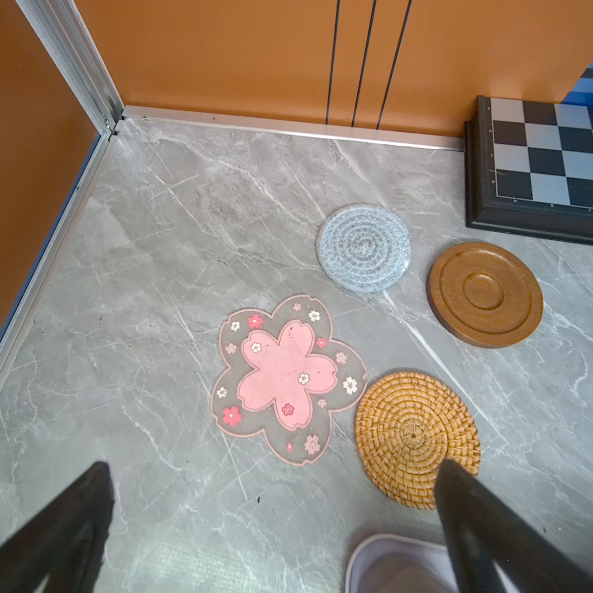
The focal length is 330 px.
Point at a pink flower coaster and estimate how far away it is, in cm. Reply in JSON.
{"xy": [294, 377], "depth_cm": 33.0}
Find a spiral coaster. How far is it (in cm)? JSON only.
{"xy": [363, 248], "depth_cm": 37.6}
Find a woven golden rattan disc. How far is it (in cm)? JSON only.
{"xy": [416, 427], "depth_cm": 30.3}
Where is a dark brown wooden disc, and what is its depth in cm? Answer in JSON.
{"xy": [485, 295], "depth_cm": 34.8}
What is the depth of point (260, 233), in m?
0.399
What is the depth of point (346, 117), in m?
0.475
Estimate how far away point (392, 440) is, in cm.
30.1
